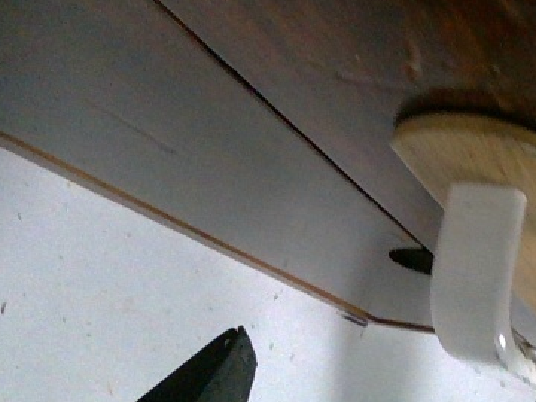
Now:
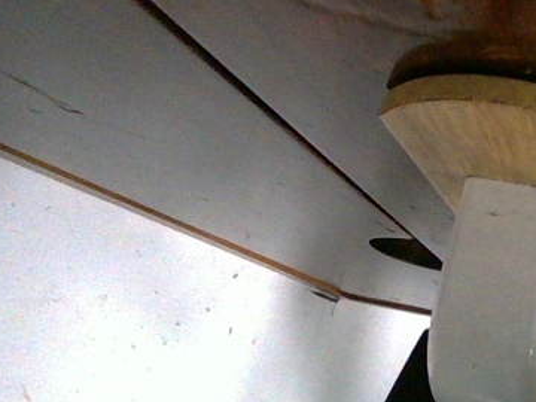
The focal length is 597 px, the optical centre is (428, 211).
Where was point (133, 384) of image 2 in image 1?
hidden
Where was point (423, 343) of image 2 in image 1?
on the gripper
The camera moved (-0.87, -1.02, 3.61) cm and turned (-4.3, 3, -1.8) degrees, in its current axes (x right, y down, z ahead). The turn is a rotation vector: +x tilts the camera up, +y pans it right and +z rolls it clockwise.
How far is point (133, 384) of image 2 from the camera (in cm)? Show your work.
Same point in image 1: hidden, so can't triangulate
Estimated depth: about 21.5 cm
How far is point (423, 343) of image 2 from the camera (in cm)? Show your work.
Same point in image 1: it moves with the camera, so can't triangulate
Estimated depth: about 8.9 cm
